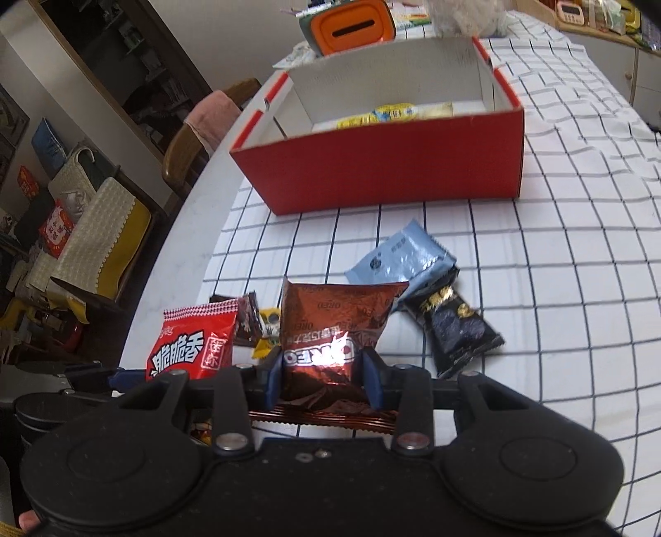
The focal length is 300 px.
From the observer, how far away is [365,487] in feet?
0.147

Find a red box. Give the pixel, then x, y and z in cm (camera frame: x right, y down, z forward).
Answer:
(388, 174), at (5.9, -9.9, 27.0)

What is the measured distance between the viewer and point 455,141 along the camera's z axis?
0.215 meters

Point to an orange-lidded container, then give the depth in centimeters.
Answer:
(351, 24), 49.0 centimeters

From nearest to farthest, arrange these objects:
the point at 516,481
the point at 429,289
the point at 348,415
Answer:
the point at 516,481, the point at 348,415, the point at 429,289

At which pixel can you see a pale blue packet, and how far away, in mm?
(407,257), 247 mm

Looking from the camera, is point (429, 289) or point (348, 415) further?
point (429, 289)

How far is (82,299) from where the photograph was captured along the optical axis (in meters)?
1.355

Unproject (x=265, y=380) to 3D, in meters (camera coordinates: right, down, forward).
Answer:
(-0.019, 0.033, 0.097)

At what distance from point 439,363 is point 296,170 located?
21.8 centimetres

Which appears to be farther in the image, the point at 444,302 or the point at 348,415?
the point at 444,302

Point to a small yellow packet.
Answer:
[269, 335]

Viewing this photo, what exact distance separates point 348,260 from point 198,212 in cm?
29.0

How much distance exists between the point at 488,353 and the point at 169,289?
1.272ft

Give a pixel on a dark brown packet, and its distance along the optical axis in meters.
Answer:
(247,320), 0.212 meters

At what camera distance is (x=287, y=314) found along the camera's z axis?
5.61 inches

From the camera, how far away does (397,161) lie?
0.828 feet

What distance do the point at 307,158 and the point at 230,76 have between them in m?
1.128

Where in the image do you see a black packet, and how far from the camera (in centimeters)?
(454, 330), 20.0 centimeters

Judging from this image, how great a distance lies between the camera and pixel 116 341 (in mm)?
1475

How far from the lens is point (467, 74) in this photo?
316 millimetres

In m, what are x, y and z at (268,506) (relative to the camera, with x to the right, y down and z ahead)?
(-0.009, 0.037, 0.040)

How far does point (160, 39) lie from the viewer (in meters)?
1.715
